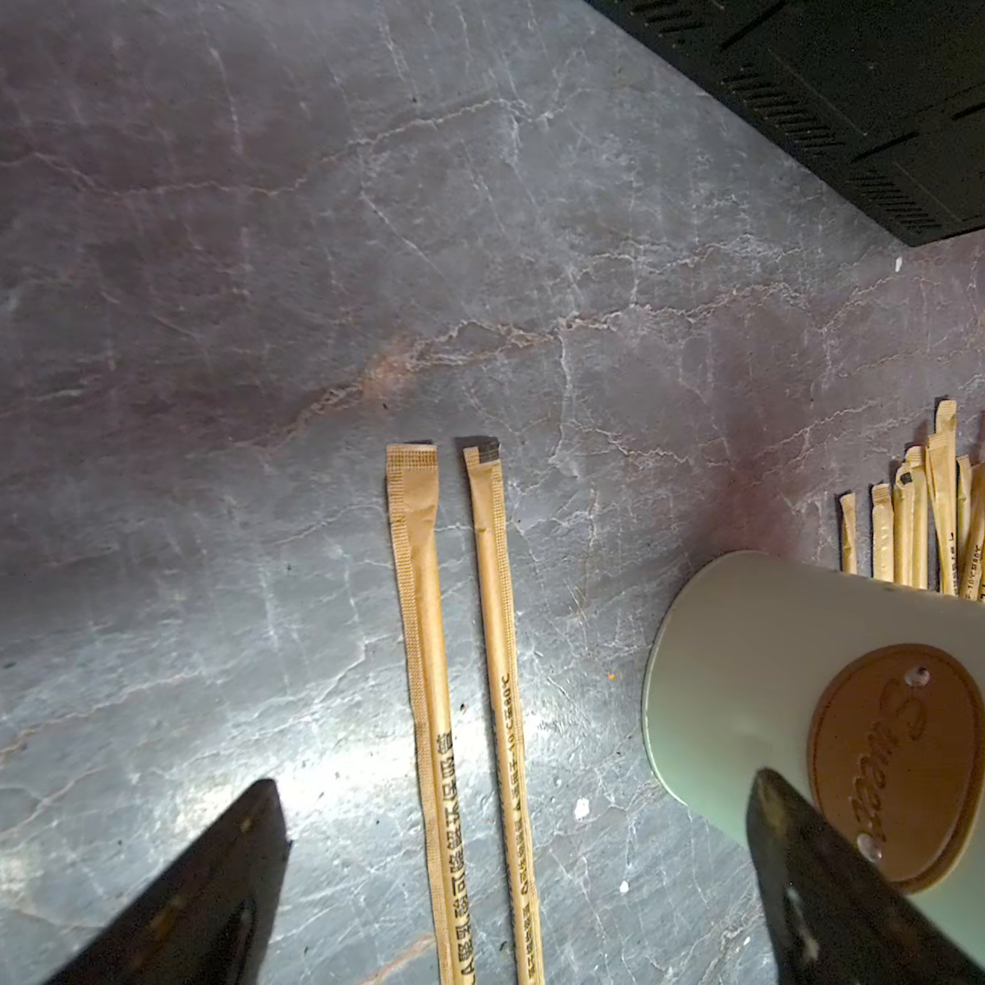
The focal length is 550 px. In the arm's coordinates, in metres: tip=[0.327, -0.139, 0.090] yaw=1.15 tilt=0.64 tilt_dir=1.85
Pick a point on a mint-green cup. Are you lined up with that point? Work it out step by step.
Mint-green cup: at (739, 666)
Where the gripper would land if it went straight down: (383, 655)
Offset right in the image ≈ 0.111 m
Offset up in the image ≈ -0.012 m
Image right, in the arm's axes = (cos(yaw), sin(yaw)) = (cos(1.15), sin(1.15)) = (0.408, 0.913)
Image up, in the arm's axes = (-sin(yaw), cos(yaw)) = (-0.913, 0.408)
Move = offset right · image right + offset up · image up = 0.111 · (0.408, 0.913) + (-0.012) · (-0.913, 0.408) = (0.056, 0.096) m
Goal = tip + move = (0.327, -0.139) + (0.056, 0.096) = (0.383, -0.043) m
Length of the move = √(0.056² + 0.096²) = 0.111 m
Lined up (within 0.02 m)? 0.111 ≥ 0.02, so no
